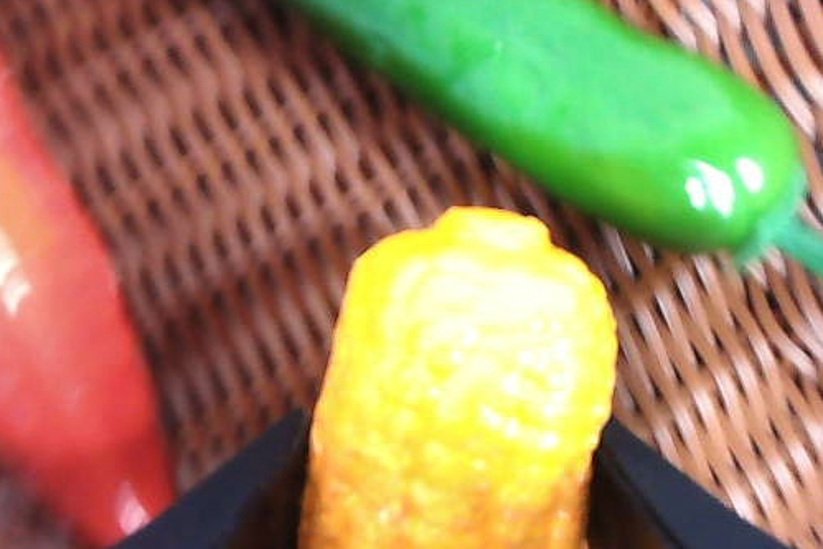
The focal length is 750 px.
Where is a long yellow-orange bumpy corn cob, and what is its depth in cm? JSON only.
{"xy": [457, 427], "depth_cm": 8.5}
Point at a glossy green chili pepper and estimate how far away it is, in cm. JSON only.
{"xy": [515, 55], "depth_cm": 12.2}
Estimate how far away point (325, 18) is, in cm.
13.0
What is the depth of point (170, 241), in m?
0.147
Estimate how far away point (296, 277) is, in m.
0.148
